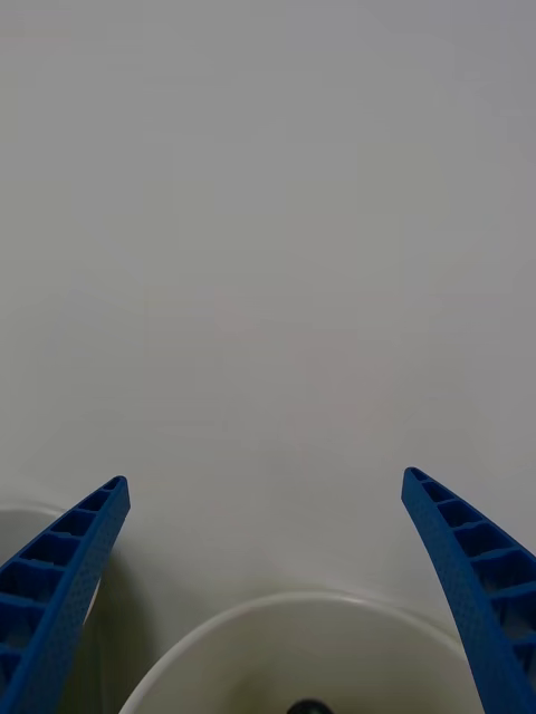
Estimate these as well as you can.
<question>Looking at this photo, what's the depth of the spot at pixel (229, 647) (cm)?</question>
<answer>26.1</answer>
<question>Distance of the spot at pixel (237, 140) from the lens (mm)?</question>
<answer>281</answer>
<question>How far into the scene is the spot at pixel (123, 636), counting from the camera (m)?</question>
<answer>0.376</answer>
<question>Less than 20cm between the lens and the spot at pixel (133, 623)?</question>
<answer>nope</answer>
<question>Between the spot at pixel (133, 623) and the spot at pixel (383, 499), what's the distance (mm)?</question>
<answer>247</answer>
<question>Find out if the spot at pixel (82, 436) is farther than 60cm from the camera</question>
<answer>nope</answer>
